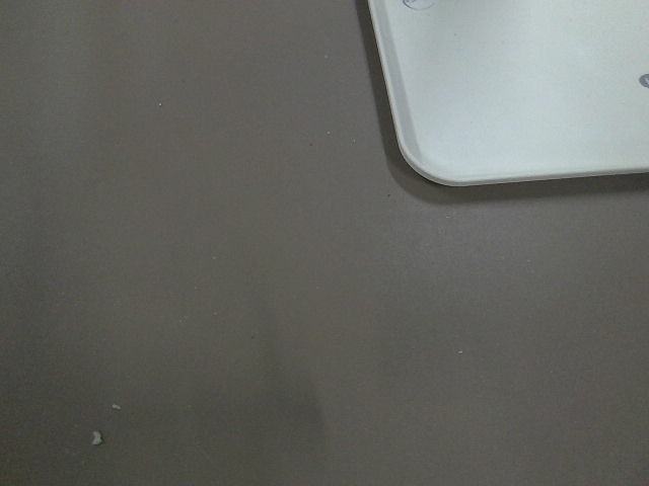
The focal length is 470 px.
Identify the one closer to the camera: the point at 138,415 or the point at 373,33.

The point at 138,415 is closer.

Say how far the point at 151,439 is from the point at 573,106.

Straight line: 12.9 inches.

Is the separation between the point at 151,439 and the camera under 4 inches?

No.

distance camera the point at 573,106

About 12.6 inches from the camera.

